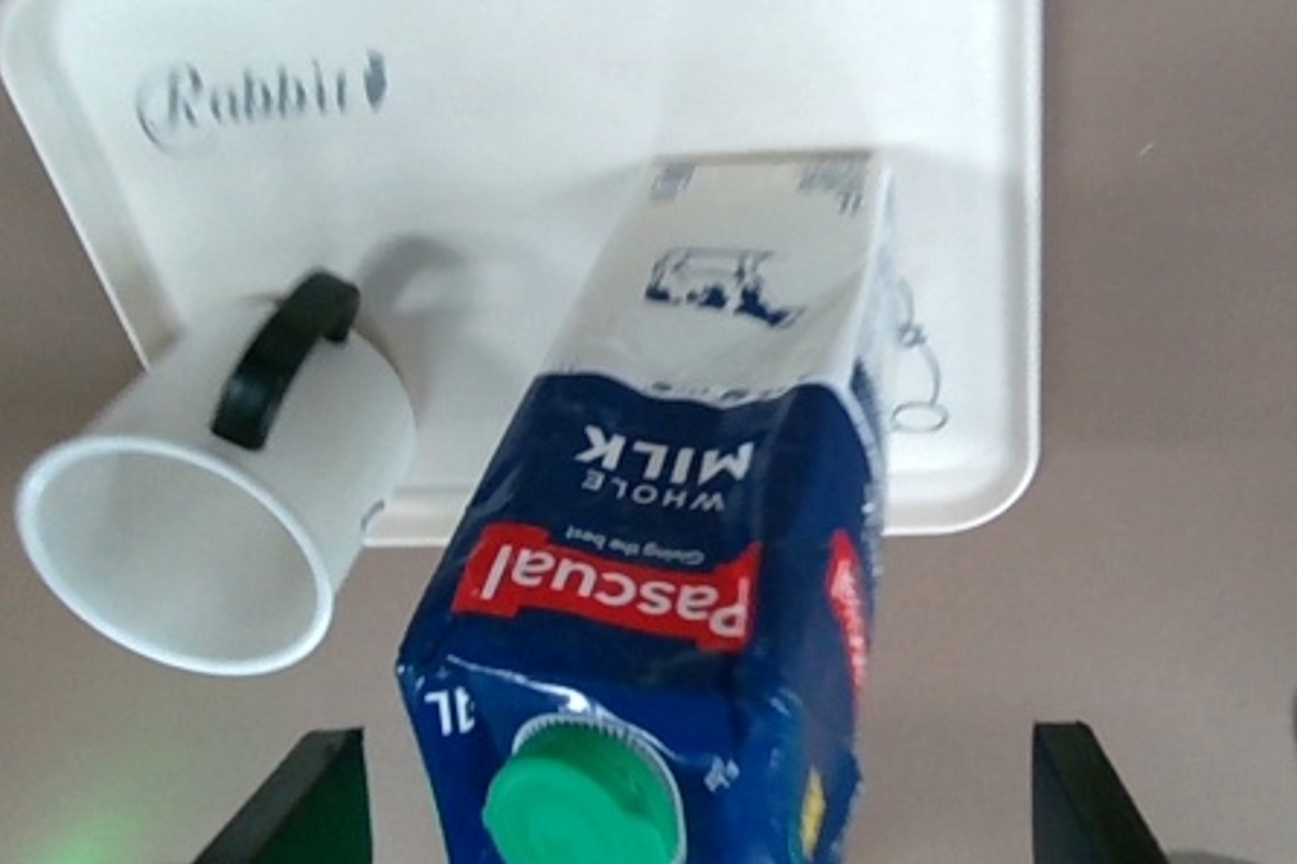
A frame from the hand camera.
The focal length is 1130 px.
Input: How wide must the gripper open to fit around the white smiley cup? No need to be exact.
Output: 5 inches
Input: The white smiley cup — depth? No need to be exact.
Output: 15 inches
